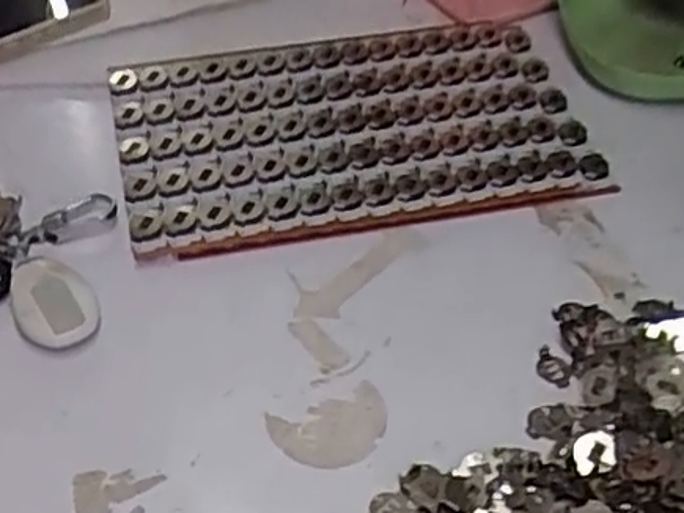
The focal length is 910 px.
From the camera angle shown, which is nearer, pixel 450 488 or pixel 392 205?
pixel 450 488

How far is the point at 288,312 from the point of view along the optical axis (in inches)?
17.79

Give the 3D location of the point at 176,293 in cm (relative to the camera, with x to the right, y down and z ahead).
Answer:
(-8.4, 1.9, 46.2)

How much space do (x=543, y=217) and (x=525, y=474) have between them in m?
0.166

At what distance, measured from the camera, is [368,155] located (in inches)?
20.24

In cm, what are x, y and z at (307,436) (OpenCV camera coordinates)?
(-1.5, 8.1, 40.6)

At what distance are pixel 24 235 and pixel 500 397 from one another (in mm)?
261

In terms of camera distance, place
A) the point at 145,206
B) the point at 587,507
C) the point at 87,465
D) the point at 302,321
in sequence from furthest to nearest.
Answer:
the point at 145,206 → the point at 302,321 → the point at 87,465 → the point at 587,507

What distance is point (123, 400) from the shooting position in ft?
1.355

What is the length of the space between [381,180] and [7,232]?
20.3cm

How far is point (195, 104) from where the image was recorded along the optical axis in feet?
1.793

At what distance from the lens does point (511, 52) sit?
574 millimetres

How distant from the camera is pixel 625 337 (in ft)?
1.450

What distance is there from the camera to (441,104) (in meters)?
0.538

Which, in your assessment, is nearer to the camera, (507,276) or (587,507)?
(587,507)

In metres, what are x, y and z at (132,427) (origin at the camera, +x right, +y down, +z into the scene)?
(-0.093, 0.076, 0.403)

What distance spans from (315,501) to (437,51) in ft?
0.993

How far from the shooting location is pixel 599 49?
62.4 cm

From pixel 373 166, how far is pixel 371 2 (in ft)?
0.930

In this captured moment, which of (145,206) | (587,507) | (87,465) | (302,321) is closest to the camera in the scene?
(587,507)

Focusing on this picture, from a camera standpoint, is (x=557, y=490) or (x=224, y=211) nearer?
(x=557, y=490)

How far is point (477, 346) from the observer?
440 millimetres

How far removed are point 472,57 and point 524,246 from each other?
0.142m
